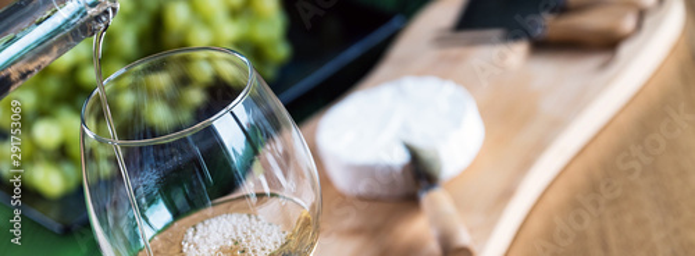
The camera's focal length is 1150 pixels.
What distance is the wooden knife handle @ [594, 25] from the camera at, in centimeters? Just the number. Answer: 97.5
